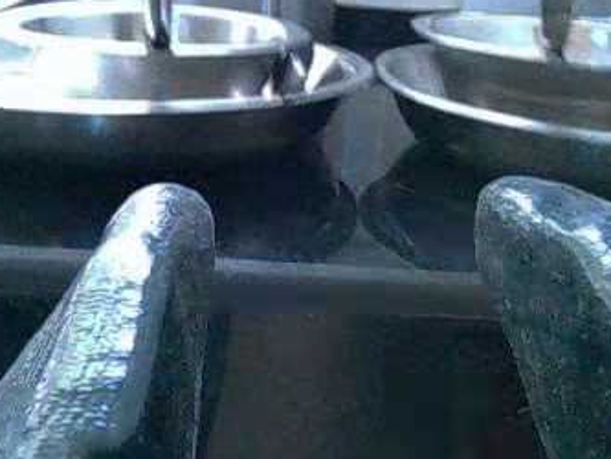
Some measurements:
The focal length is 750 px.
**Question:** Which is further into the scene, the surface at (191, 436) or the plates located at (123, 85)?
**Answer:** the plates located at (123, 85)

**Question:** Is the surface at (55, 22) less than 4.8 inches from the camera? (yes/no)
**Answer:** no

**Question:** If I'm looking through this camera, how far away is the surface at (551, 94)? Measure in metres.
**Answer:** approx. 0.258 metres

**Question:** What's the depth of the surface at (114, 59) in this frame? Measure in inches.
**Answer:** approx. 9.5 inches

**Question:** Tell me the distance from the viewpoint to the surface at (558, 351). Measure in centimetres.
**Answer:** approx. 8.1 centimetres

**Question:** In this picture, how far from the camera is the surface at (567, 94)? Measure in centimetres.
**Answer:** approx. 25.5 centimetres

